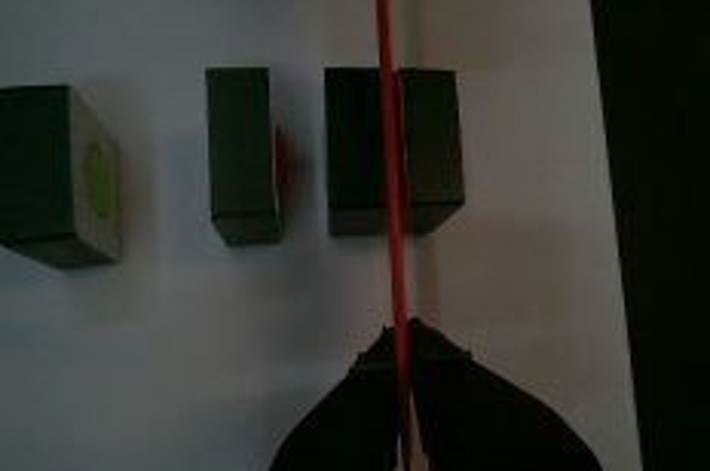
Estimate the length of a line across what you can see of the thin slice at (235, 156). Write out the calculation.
Real size ≈ 1.8 cm
Edges: (208, 158), (275, 155)
Size in pixels = sqrt((275 - 208)^2 + (158 - 155)^2) = 67 px
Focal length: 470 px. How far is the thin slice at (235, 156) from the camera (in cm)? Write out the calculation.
Depth = focal length * real size / size in pixels = 470 * 1.8 / 67 = 12.6 cm
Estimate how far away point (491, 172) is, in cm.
17.6
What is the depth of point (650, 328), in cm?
17.9
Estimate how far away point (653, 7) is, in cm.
19.3
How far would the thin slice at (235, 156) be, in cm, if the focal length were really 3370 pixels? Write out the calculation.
Depth = focal length * real size / size in pixels = 3370 * 1.8 / 67 = 90.5 cm
